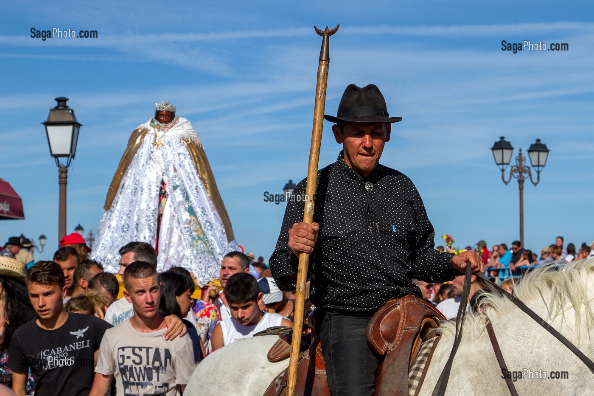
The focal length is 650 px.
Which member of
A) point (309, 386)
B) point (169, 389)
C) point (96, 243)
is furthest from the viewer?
point (96, 243)

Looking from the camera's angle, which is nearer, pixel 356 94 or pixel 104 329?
pixel 356 94

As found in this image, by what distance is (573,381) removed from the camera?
306 centimetres

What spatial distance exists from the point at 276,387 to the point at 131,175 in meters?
10.8

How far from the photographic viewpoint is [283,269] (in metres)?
3.90

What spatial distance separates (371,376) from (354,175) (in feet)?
3.93

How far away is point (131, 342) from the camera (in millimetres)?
4871

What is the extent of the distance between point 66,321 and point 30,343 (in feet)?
1.01

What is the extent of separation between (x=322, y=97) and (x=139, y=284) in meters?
2.23

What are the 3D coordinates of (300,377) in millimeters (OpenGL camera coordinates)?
(22, -1078, -3910)

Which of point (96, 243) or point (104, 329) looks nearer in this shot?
point (104, 329)

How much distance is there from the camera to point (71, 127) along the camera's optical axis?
1038 centimetres

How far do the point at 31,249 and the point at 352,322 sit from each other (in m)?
20.4

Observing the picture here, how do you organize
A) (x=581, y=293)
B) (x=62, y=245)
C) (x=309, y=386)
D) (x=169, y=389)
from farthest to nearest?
(x=62, y=245) > (x=169, y=389) > (x=309, y=386) > (x=581, y=293)

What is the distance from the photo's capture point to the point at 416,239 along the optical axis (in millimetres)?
4008

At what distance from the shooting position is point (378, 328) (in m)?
3.58

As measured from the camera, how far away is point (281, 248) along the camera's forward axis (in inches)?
158

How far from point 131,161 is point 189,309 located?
330 inches

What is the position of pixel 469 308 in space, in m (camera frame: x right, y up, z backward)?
(1.00, -0.64, -3.76)

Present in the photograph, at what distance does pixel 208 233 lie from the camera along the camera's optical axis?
14.1 meters

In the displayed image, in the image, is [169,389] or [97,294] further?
[97,294]

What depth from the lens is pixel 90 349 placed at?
16.7ft

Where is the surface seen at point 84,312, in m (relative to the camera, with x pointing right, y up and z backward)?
(-2.05, -1.10, -6.26)
